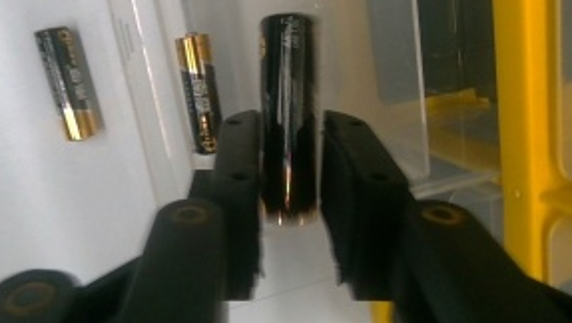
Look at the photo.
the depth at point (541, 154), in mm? Somewhere near 119 mm.
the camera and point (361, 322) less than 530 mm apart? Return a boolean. true
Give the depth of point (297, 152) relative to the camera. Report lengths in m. It's 0.100 m away.
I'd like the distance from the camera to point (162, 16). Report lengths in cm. Approximately 19.4 cm.
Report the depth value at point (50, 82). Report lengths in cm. Close to 17.7 cm.
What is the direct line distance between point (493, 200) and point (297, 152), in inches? Around 2.8 in, point to point.
